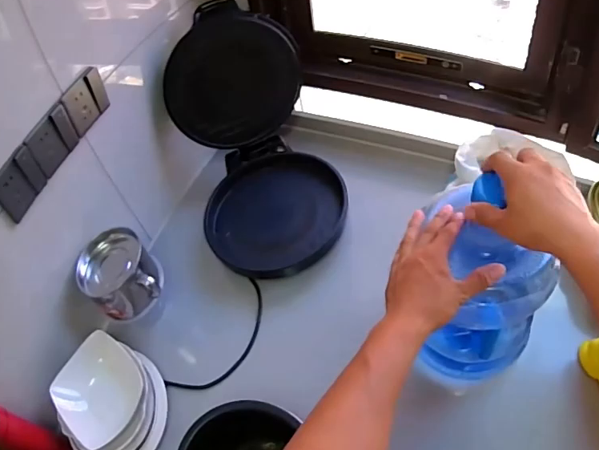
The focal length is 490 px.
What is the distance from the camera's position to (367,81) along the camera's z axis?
99.4cm

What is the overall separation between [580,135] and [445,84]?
304 millimetres

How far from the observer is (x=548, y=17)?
723 millimetres

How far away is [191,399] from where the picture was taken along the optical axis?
813 millimetres

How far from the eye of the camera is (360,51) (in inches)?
39.17

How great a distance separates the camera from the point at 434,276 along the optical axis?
1.609ft

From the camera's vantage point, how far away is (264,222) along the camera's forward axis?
0.946m

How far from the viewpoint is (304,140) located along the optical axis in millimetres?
1188

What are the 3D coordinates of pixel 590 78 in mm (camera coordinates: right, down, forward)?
(440, -245, 655)

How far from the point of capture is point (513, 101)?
0.888m

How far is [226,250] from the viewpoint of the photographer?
3.099ft

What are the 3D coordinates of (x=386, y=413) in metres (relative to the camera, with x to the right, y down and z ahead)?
(0.070, 0.163, 0.404)

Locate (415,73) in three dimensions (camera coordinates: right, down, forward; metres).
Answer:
(0.221, -0.311, 0.953)
